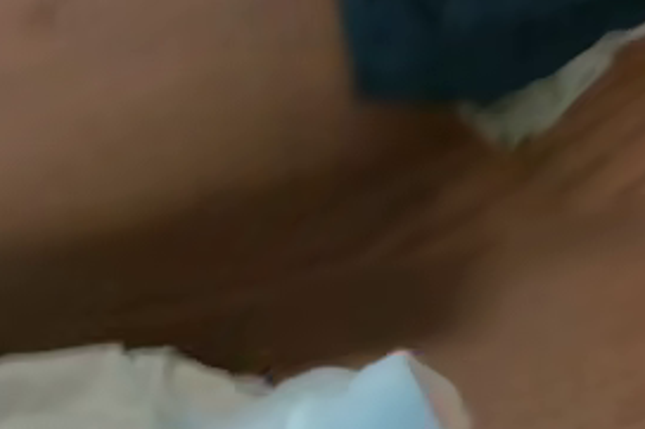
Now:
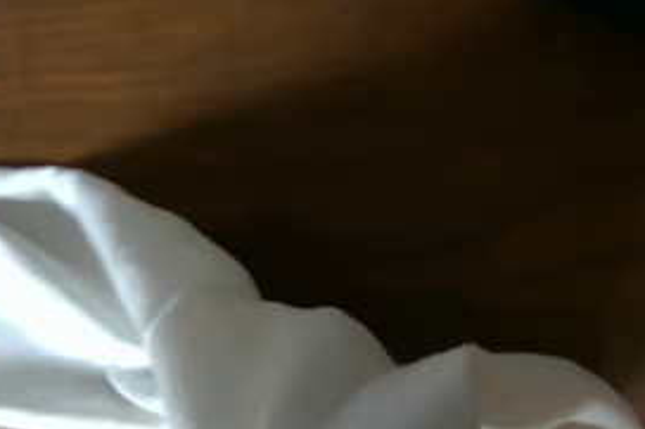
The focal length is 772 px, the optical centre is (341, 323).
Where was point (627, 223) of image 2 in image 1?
[445, 210]
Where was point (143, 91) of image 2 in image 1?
[169, 211]
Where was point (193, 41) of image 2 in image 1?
[195, 178]
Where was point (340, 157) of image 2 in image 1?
[285, 217]
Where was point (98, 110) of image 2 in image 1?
[144, 228]
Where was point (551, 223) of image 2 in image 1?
[405, 221]
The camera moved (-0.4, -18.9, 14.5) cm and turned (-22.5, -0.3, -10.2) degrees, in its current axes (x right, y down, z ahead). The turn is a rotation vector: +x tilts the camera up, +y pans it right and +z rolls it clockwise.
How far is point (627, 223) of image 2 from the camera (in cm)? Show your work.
Same point in image 1: (445, 210)
Lens distortion: small
With the camera's turn undone = (445, 210) rotated by (22.5, 0.3, 10.2) degrees = (516, -110)
Shift in y = -110 - 223 = -333 px
Pixels from centre = -110 - 323 = -433 px
Depth = (focal length · move down - pixels from centre · move ahead) / shift = (772 · (-18.9) - (-433) · 14.5) / (-333) = (-14590.8 - (-6278.5)) / (-333) = -8312.3 / (-333) = 25.0 cm
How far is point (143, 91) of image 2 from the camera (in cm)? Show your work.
Same point in image 1: (169, 211)
Lens distortion: small
With the camera's turn undone = (169, 211) rotated by (22.5, 0.3, 10.2) degrees = (202, -170)
Shift in y = -170 - 91 = -261 px
Pixels from centre = -170 - 323 = -493 px
Depth = (focal length · move down - pixels from centre · move ahead) / shift = (772 · (-18.9) - (-493) · 14.5) / (-261) = (-14590.8 - (-7148.5)) / (-261) = -7442.3 / (-261) = 28.5 cm
